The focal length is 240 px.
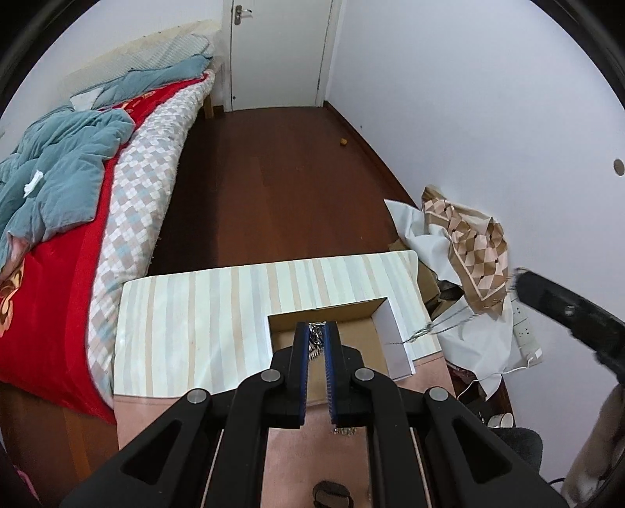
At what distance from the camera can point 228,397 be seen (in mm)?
73

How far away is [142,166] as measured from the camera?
1.690ft

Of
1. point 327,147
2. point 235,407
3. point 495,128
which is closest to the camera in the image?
point 235,407

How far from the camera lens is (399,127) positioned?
1.123m

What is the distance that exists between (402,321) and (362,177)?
1181mm

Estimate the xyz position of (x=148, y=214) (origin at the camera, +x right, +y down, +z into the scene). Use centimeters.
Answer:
(-39.2, -11.9, 45.8)

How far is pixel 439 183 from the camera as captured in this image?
3.145 ft

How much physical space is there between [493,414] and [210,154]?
210.1cm

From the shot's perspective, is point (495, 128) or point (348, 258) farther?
point (495, 128)

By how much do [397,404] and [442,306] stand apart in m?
0.807

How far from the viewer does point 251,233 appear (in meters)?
1.035

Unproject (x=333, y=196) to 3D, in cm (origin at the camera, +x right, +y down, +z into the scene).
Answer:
(10.5, -36.7, 124.3)

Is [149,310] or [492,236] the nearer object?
[149,310]

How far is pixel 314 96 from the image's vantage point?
189.8 centimetres

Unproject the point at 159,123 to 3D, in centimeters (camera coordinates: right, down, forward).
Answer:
(-60.3, -55.1, 66.5)

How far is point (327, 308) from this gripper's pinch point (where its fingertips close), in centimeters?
19.2

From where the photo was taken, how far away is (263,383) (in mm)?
75

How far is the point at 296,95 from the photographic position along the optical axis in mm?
1849

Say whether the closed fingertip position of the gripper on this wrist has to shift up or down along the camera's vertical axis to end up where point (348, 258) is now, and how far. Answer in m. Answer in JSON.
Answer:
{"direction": "up", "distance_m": 0.048}

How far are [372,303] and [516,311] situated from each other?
732 mm

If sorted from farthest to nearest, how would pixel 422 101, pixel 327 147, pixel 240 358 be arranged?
1. pixel 327 147
2. pixel 422 101
3. pixel 240 358

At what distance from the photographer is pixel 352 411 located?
67 millimetres

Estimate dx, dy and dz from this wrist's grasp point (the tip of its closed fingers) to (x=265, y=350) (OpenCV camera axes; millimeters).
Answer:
(-74, 95, 212)

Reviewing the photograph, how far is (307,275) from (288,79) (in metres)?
2.111

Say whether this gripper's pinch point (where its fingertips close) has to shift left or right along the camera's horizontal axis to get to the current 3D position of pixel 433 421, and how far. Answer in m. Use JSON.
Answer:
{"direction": "right", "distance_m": 0.037}

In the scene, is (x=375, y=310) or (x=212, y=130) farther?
(x=212, y=130)

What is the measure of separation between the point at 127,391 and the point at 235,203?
101.5cm
